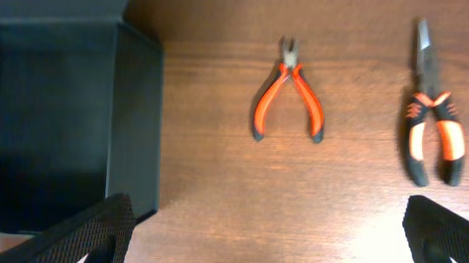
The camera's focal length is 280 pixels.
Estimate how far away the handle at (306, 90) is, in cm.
28.7
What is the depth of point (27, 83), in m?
0.327
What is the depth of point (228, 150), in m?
0.303
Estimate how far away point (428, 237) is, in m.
0.081
